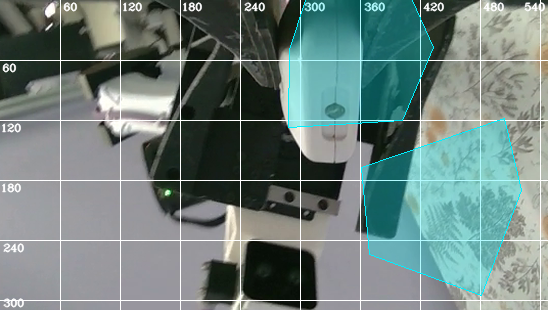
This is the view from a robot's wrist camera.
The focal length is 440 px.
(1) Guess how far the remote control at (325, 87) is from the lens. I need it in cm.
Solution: 10.7
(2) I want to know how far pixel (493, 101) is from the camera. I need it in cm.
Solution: 44.4
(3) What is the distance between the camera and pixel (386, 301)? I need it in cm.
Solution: 73.4
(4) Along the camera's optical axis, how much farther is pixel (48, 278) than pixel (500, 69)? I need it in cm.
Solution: 33.6
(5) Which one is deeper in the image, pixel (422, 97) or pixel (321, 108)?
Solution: pixel (422, 97)
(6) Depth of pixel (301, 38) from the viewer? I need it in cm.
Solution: 10.3
